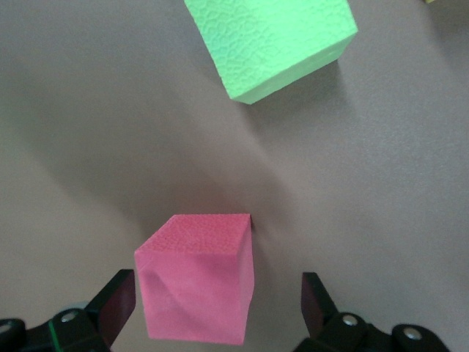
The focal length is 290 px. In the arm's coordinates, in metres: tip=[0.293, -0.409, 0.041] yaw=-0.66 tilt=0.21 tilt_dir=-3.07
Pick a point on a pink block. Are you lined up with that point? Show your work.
Pink block: pixel (196, 270)
Spot straight below the gripper: (219, 286)
Gap right in the picture ≈ -0.009 m
Gap up in the picture ≈ 0.017 m
Picture right, in the arm's axes = (cos(yaw), sin(yaw)) = (cos(-0.66), sin(-0.66)) = (0.790, -0.613)
Picture up, in the arm's axes = (-sin(yaw), cos(yaw)) = (0.613, 0.790)
Move = gap right × picture right + gap up × picture up = -0.009 × (0.790, -0.613) + 0.017 × (0.613, 0.790) = (0.003, 0.019) m
New position = tip + move = (0.293, -0.409) + (0.003, 0.019) = (0.296, -0.390) m
Distance to move = √(0.003² + 0.019²) = 0.019 m
Lined up (within 0.02 m)? 0.019 < 0.02, so yes
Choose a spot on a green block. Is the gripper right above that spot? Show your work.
Green block: pixel (264, 44)
Spot straight below the gripper: (219, 286)
Gap right in the picture ≈ 0.027 m
Gap up in the picture ≈ 0.127 m
Picture right, in the arm's axes = (cos(yaw), sin(yaw)) = (cos(-0.66), sin(-0.66)) = (0.790, -0.613)
Picture up, in the arm's axes = (-sin(yaw), cos(yaw)) = (0.613, 0.790)
Move = gap right × picture right + gap up × picture up = 0.027 × (0.790, -0.613) + 0.127 × (0.613, 0.790) = (0.099, 0.084) m
New position = tip + move = (0.293, -0.409) + (0.099, 0.084) = (0.392, -0.325) m
Distance to move = √(0.099² + 0.084²) = 0.130 m
Lined up (within 0.02 m)? 0.130 ≥ 0.02, so no
